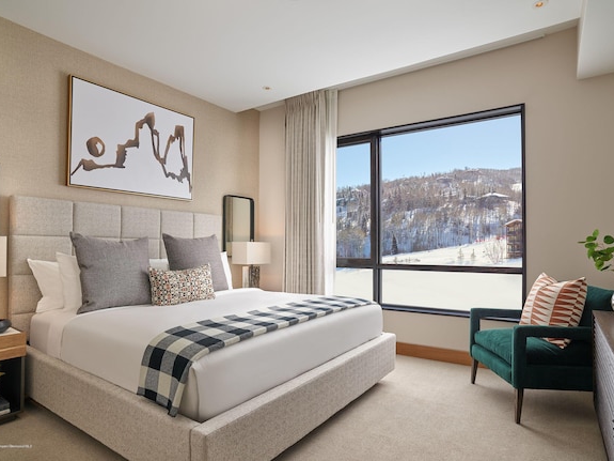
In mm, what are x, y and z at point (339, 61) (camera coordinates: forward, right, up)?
(3361, 281, 1476)

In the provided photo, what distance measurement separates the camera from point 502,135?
3.62 meters

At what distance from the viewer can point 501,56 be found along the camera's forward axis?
344 centimetres

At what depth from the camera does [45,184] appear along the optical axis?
3.01m

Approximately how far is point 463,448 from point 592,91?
286 cm

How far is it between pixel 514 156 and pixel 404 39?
1529mm

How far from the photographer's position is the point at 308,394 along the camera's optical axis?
6.84 ft

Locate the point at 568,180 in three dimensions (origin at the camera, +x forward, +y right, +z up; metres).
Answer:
(3.11, 2.13, 0.41)

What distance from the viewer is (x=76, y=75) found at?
321cm

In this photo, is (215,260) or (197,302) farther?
(215,260)

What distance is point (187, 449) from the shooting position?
1.56 meters

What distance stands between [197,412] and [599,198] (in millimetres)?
3234

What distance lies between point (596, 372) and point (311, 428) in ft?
5.54

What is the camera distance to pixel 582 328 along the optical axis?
7.70 ft

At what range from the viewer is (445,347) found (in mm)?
3649

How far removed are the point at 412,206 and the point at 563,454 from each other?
2.53m

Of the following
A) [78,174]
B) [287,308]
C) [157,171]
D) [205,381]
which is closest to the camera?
[205,381]

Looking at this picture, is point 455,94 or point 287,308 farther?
point 455,94

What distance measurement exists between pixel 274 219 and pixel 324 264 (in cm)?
95

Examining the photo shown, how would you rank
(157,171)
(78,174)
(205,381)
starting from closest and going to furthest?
(205,381)
(78,174)
(157,171)

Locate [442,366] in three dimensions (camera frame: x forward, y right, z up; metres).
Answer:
(3.51, 1.24, -1.24)

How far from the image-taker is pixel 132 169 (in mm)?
3555

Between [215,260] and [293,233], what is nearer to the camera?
[215,260]
